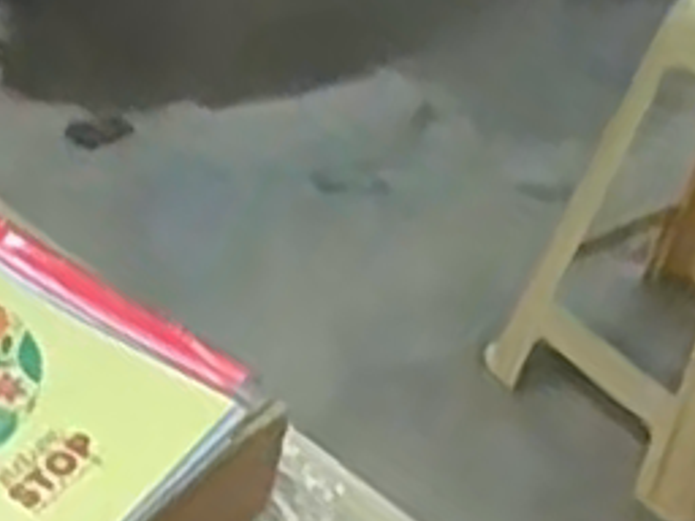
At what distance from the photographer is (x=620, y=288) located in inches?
110.86

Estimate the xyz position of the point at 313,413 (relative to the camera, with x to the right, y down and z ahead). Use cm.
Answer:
(-5.2, 23.7, 247.1)

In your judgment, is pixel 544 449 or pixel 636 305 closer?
pixel 544 449

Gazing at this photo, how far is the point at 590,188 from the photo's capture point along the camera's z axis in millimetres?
2332

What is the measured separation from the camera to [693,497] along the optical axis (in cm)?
232.5

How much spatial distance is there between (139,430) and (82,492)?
3.9 cm

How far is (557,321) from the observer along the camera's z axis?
2.447 meters

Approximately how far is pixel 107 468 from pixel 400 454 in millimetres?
1818

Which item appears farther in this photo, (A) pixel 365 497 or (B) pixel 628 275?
(B) pixel 628 275

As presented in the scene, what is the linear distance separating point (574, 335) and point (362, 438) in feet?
1.172

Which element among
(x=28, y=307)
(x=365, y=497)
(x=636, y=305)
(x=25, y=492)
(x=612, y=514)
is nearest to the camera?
(x=25, y=492)

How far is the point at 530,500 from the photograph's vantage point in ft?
7.972

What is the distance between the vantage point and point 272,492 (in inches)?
32.44

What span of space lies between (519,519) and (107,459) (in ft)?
5.953

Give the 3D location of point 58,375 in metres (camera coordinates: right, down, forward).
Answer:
(-0.130, 0.052, 0.712)

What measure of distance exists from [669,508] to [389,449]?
0.416 metres

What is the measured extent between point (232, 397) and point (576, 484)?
1774mm

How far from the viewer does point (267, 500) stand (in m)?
0.816

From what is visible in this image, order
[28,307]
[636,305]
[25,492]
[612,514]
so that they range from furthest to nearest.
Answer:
[636,305], [612,514], [28,307], [25,492]

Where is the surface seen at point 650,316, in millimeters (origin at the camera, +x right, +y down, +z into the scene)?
(515, 96, 2794)

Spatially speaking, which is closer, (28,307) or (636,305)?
(28,307)

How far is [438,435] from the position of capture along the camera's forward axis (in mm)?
2488

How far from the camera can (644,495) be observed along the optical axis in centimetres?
236.3
